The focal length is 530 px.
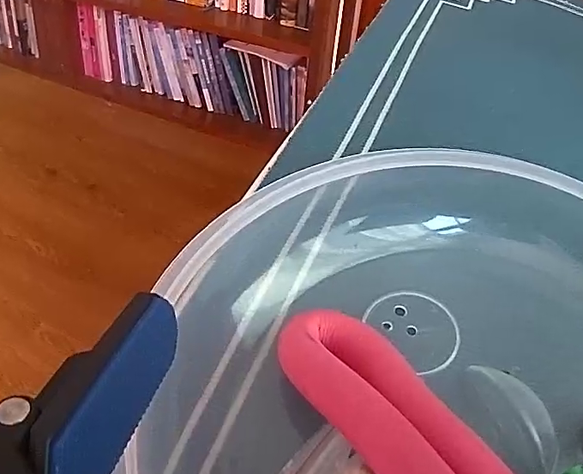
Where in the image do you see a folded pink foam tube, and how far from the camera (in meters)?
(410,428), 0.129 meters

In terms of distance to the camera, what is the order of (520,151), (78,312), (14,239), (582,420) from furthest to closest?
(14,239) > (78,312) > (520,151) > (582,420)

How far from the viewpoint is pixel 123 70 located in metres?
1.434

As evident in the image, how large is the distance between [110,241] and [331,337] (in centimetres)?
105.2

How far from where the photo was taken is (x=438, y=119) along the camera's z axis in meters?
0.282

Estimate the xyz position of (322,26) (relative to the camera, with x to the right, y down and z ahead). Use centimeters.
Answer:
(5.9, -45.1, 106.9)

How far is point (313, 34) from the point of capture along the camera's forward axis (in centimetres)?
109.9

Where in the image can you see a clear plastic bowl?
(487,162)

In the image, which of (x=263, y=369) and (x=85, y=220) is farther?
(x=85, y=220)

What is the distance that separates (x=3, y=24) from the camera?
1513 mm

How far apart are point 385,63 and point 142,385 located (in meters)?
0.272

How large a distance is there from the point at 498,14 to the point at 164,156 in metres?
1.070

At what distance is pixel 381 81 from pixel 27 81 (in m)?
1.580

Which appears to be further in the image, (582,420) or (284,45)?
(284,45)

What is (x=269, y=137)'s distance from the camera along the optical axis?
4.493 ft

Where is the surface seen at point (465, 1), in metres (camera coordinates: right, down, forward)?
(0.143, -0.196, 0.390)

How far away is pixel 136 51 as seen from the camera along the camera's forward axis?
4.469 ft

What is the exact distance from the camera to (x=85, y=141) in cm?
134.6

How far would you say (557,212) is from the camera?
0.200 metres
